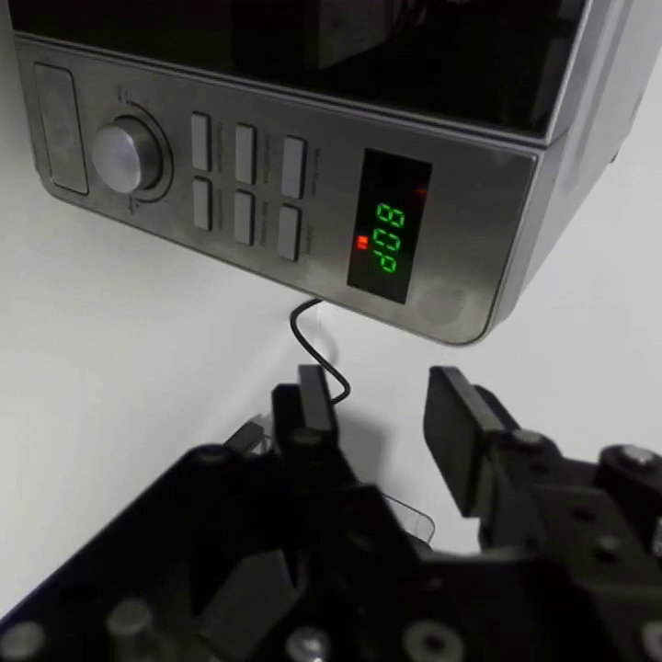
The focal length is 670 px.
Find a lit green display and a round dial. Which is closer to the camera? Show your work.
Lit green display: at (389, 226), depth ≈ 23.1 cm
Round dial: at (127, 154), depth ≈ 27.5 cm
Comparison: 23.1 < 27.5
Closer to the camera: lit green display
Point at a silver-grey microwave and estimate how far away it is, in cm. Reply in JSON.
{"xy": [467, 230], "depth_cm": 21.3}
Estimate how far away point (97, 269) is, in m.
0.428
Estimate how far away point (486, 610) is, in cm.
9.0
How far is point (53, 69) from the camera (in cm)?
29.1
